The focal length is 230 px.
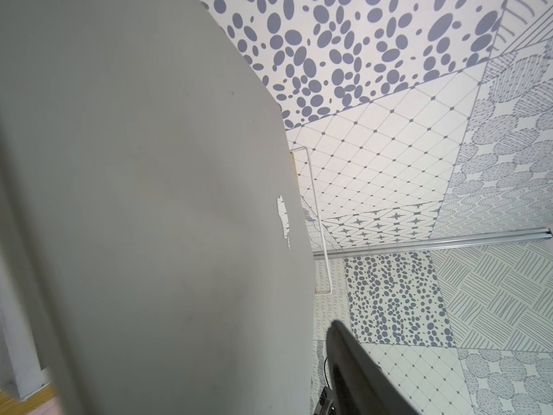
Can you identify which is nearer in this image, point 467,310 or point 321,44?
point 321,44

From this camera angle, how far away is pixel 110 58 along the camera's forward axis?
0.06 meters

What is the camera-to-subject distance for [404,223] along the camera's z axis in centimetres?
79.3

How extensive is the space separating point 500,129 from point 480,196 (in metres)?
0.27

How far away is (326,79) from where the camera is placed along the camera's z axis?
0.33 metres

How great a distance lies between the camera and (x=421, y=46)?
0.29 meters

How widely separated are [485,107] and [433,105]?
8.1cm

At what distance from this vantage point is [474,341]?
2.686 feet

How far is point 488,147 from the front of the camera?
45.7 centimetres

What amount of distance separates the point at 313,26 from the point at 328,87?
0.09m

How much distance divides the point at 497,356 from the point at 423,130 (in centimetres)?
80.8

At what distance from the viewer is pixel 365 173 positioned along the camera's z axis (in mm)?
533

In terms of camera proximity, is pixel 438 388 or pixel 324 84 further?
pixel 438 388

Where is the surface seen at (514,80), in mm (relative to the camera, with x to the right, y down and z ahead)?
(328, -165, 334)

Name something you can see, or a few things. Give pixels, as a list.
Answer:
- laptop lid [153,215]

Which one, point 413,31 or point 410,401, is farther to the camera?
point 410,401

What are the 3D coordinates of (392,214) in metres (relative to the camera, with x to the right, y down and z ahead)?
(0.351, 0.020, 0.732)

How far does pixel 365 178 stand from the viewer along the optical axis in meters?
0.55
